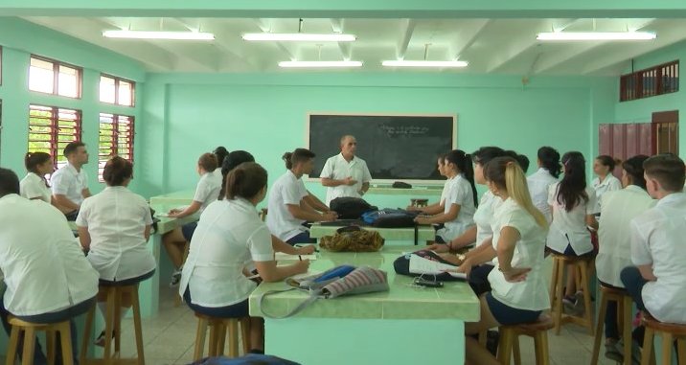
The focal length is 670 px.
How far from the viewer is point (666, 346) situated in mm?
3266

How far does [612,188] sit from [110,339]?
5.66 metres

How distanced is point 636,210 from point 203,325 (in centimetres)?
273

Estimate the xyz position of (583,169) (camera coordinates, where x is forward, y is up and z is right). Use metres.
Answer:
(5.14, 0.10, 1.85)

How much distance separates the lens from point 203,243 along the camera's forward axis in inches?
129

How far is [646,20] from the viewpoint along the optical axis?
7812 mm

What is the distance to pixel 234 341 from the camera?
11.2ft

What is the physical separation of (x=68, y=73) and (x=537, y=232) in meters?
8.22

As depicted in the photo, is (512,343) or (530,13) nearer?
(512,343)

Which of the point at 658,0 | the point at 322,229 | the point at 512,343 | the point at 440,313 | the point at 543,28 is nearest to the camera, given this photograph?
the point at 440,313

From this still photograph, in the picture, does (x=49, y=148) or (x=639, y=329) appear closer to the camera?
(x=639, y=329)

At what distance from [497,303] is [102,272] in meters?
2.33

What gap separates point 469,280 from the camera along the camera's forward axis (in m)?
3.75

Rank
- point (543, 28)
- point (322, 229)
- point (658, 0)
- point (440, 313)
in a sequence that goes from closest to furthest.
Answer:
point (440, 313), point (322, 229), point (658, 0), point (543, 28)

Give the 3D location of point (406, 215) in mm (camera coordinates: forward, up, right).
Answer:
(4875, -239, 467)

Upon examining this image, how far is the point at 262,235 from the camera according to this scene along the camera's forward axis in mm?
3182

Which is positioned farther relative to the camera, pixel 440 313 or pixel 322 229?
pixel 322 229

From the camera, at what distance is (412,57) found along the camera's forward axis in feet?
38.3

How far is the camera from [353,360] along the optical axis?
269cm

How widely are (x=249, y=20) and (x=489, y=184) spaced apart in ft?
19.7

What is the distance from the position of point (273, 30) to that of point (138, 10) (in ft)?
12.2

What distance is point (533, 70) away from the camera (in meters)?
11.5

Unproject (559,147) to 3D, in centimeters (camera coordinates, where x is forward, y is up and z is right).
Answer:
(1193, 64, 387)
